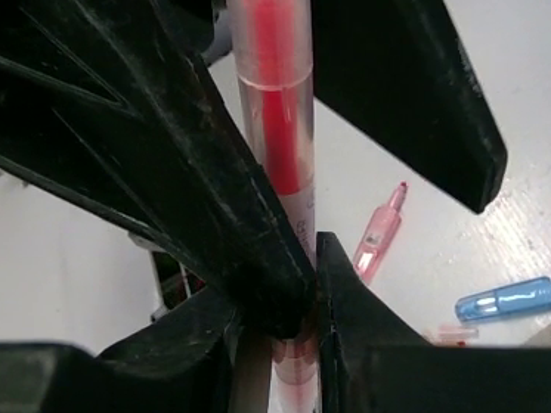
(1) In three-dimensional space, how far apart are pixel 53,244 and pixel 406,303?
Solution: roughly 0.498 m
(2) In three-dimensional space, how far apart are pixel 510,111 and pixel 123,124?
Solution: roughly 0.539 m
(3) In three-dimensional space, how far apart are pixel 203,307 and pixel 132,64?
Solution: roughly 0.040 m
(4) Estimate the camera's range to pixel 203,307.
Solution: roughly 0.095 m
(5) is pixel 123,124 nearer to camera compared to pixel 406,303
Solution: yep
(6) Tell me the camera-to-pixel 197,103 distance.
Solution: roughly 0.077 m
